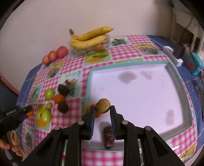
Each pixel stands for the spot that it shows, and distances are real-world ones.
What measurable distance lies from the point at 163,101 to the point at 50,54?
598 mm

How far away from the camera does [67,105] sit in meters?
0.22

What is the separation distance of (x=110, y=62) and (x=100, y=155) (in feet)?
0.96

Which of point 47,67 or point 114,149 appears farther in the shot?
point 47,67

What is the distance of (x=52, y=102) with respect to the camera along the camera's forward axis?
256 mm

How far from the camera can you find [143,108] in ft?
0.57

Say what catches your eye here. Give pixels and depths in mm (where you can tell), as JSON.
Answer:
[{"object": "small brown fruit", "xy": [103, 105], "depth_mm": 115}, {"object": "white tray", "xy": [178, 81]}]

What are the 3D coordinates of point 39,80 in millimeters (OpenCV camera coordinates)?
(-371, -43, 360)

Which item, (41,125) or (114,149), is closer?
(114,149)

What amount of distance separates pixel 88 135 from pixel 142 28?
0.56 m

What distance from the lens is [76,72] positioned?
0.976 ft

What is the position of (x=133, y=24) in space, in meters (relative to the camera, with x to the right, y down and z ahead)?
(0.186, -0.379, 0.322)

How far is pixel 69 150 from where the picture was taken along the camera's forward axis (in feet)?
0.13

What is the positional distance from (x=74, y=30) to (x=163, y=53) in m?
0.49

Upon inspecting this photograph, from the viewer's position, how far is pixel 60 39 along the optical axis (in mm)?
389

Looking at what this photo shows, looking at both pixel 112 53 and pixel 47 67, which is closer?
pixel 112 53

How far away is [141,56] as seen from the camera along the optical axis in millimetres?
257

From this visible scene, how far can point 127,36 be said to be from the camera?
376mm
